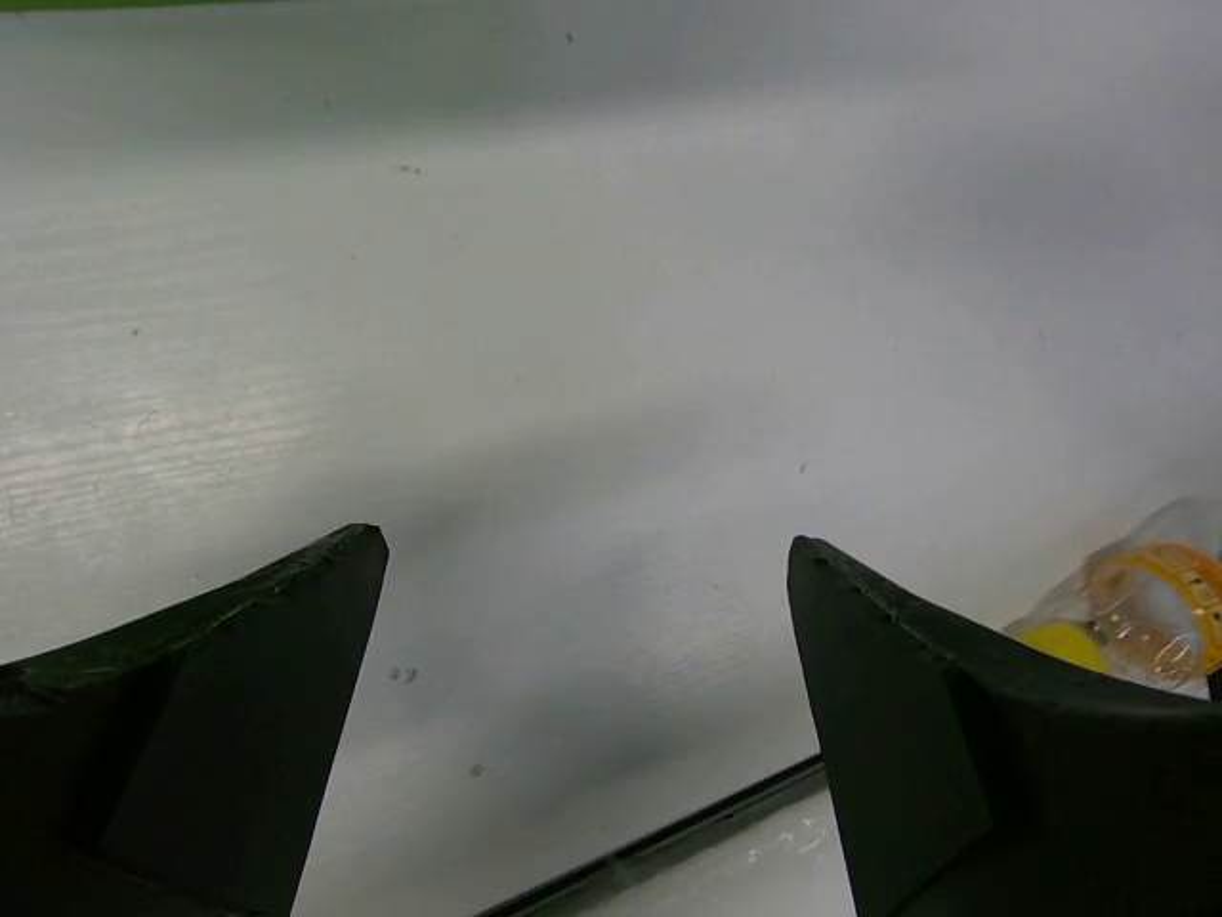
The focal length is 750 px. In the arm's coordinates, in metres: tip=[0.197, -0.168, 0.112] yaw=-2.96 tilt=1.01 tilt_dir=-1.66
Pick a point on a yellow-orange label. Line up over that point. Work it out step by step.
Yellow-orange label: at (1186, 568)
Where the gripper would land: (468, 537)
Offset right in the image ≈ 0.292 m
Offset up in the image ≈ -0.013 m
Image right, in the arm's axes = (cos(yaw), sin(yaw)) = (cos(-2.96), sin(-2.96)) = (-0.984, -0.181)
Image up, in the arm's axes = (-sin(yaw), cos(yaw)) = (0.181, -0.984)
Move = offset right · image right + offset up · image up = 0.292 · (-0.984, -0.181) + (-0.013) · (0.181, -0.984) = (-0.290, -0.040) m
New position = tip + move = (0.197, -0.168) + (-0.290, -0.040) = (-0.093, -0.208) m
Length of the move = √((-0.290)² + (-0.040)²) = 0.293 m
Lined up before the move (within 0.02 m)? 0.293 ≥ 0.02, so no
